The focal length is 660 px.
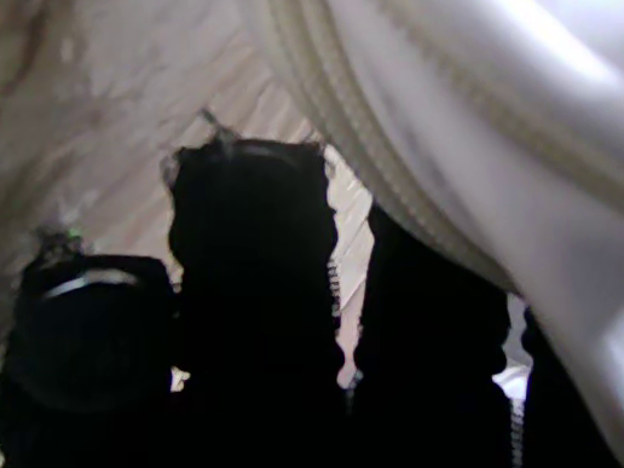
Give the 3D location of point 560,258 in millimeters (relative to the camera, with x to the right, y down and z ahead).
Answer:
(29, 3, 76)

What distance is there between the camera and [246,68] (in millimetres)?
112

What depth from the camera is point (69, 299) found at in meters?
0.09

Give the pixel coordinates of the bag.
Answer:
(572, 179)

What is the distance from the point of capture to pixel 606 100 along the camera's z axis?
7.0 cm

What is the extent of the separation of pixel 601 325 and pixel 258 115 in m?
0.07

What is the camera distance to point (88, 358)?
3.54 inches

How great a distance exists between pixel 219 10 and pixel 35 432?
0.06 m

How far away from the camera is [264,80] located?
0.12m

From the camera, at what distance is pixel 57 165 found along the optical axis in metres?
0.09

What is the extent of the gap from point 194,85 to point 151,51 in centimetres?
1.4

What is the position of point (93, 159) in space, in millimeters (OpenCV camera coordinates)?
(-29, -10, 91)

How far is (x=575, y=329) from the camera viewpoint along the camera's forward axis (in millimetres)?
76

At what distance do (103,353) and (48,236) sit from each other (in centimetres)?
1.8

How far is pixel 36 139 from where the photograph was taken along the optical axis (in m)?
0.08
